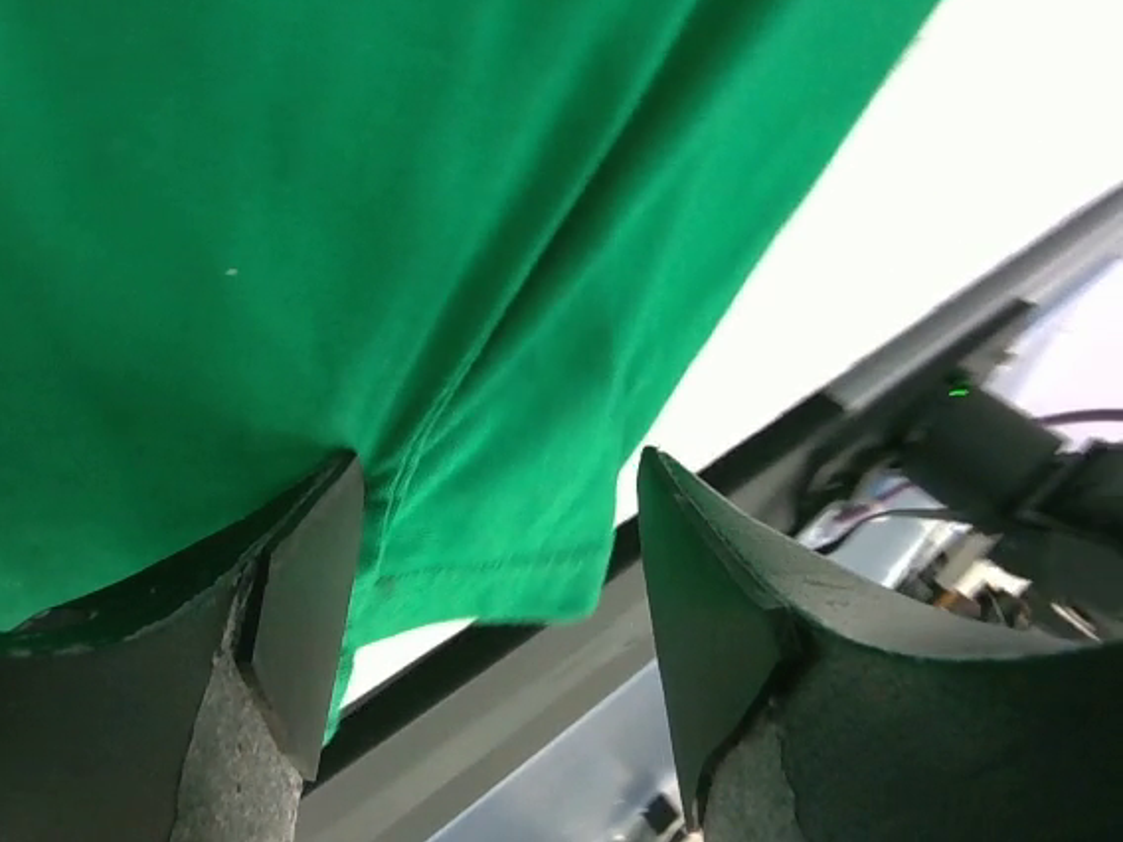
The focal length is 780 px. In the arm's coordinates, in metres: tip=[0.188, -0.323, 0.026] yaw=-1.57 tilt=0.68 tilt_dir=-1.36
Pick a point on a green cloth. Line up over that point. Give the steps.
Green cloth: at (246, 186)
Spot straight below the gripper: (451, 428)
Error right in the image ≈ -0.028 m
Error up in the image ≈ 0.064 m
Image right, in the arm's axes = (cos(yaw), sin(yaw)) = (cos(-1.57), sin(-1.57)) = (0.001, -1.000)
Image up, in the arm's axes = (-sin(yaw), cos(yaw)) = (1.000, 0.001)
Move = error right * image right + error up * image up = -0.028 * (0.001, -1.000) + 0.064 * (1.000, 0.001) = (0.064, 0.028) m
Target = tip + move = (0.188, -0.323) + (0.064, 0.028) = (0.252, -0.295) m
Length of the move = sqrt(0.064^2 + 0.028^2) = 0.070 m
Lined up already (within 0.02 m)? 0.070 >= 0.02, so no
